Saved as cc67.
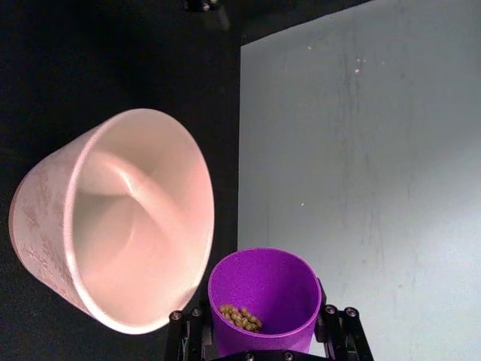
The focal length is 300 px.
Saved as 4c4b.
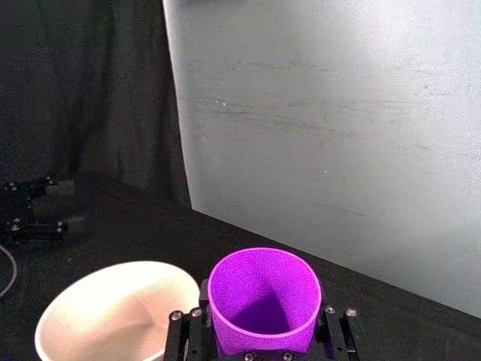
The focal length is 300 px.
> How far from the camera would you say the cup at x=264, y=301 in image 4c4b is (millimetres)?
roughly 166 millimetres
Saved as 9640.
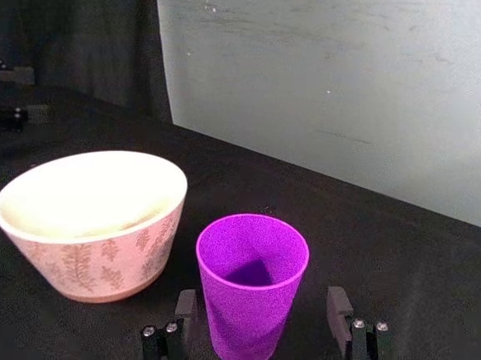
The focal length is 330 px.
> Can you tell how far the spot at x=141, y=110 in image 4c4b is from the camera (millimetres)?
roughly 893 millimetres
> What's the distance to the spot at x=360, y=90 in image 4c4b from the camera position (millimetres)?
roughly 628 millimetres
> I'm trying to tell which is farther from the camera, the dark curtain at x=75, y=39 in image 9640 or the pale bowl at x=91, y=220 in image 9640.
the dark curtain
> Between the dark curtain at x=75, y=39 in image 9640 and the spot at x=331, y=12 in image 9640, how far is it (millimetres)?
roughly 627 millimetres
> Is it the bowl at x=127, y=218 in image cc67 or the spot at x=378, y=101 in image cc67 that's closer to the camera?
the bowl at x=127, y=218 in image cc67
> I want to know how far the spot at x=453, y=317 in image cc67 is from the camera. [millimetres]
roughly 580 millimetres
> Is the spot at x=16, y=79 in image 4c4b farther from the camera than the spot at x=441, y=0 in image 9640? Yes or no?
yes
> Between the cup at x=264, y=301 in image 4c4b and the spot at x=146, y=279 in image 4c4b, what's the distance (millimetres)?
roughly 190 millimetres
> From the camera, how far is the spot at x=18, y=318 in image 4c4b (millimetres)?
roughly 353 millimetres
